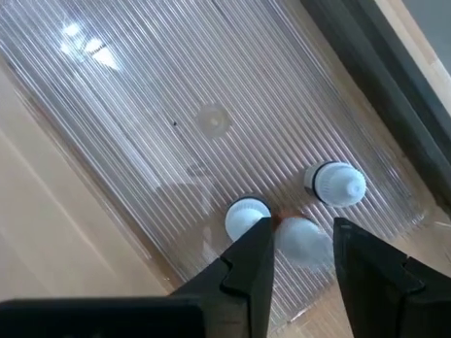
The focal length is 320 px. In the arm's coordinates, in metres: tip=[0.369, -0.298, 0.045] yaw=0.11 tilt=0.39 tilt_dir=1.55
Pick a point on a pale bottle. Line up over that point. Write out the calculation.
Pale bottle: pixel (299, 239)
Going straight down, the gripper lands at: (291, 217)
Offset right in the image ≈ 0.003 m
Offset up in the image ≈ -0.009 m
Image right, in the arm's axes = (cos(yaw), sin(yaw)) = (cos(0.11), sin(0.11)) = (0.994, 0.110)
Image up, in the arm's axes = (-sin(yaw), cos(yaw)) = (-0.110, 0.994)
Move = offset right × image right + offset up × image up = 0.003 × (0.994, 0.110) + (-0.009) × (-0.110, 0.994) = (0.004, -0.009) m
New position = tip + move = (0.369, -0.298) + (0.004, -0.009) = (0.373, -0.307) m
Distance to move = √(0.004² + (-0.009)²) = 0.010 m
Lined up before moving (within 0.02 m)? 0.010 < 0.02, so yes
